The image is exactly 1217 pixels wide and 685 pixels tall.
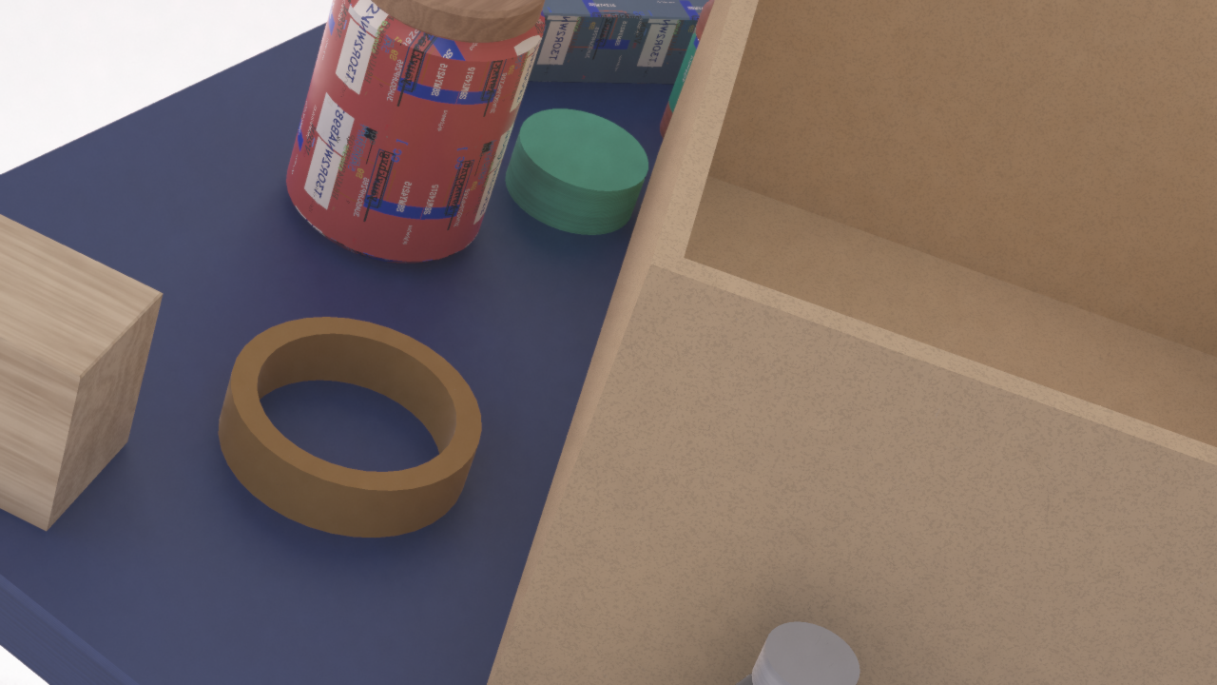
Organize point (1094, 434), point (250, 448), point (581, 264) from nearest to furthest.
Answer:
point (1094, 434) < point (250, 448) < point (581, 264)

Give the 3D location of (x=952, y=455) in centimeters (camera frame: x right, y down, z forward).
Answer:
(10.2, 3.3, 79.2)

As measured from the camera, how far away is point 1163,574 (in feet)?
2.636

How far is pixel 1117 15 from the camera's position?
113.3 centimetres

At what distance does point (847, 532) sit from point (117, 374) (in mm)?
271

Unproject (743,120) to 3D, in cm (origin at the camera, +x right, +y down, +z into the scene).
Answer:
(6.0, -10.0, 119.6)

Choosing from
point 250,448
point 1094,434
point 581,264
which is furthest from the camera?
point 581,264

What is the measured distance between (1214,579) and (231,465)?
36.8 centimetres

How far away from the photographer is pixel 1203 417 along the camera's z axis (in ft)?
3.880

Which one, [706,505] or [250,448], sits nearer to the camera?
[706,505]

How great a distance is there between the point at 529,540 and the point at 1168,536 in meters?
0.284

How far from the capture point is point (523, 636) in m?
0.866

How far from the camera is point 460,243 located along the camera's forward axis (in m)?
1.110

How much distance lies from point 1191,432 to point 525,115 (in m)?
0.330

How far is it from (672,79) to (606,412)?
0.487 metres

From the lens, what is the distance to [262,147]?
3.739 ft

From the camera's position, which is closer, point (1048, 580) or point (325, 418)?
point (1048, 580)

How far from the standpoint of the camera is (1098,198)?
3.890 ft

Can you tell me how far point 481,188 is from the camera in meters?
1.095

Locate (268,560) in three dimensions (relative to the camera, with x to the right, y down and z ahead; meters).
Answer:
(-0.121, 0.078, 0.951)

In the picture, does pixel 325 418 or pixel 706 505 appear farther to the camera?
pixel 325 418

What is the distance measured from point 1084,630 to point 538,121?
0.434 meters

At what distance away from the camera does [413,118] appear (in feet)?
3.450
